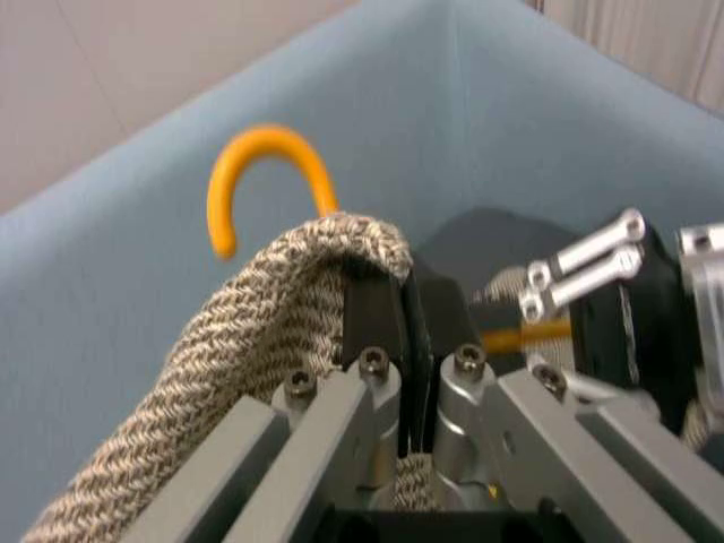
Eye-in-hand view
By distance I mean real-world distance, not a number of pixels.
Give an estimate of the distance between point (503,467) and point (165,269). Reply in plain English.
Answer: Going straight from point (503,467) to point (165,269) covers 562 millimeters.
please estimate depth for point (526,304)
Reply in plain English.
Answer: The z-distance from the camera to point (526,304) is 190 millimeters.
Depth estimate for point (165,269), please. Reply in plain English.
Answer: In camera coordinates, point (165,269) has a depth of 543 millimeters.
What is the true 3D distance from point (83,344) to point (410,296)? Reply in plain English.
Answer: A string stretched from point (83,344) to point (410,296) would measure 563 millimeters.
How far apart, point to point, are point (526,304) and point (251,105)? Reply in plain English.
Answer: From point (526,304) to point (251,105) it is 497 millimeters.
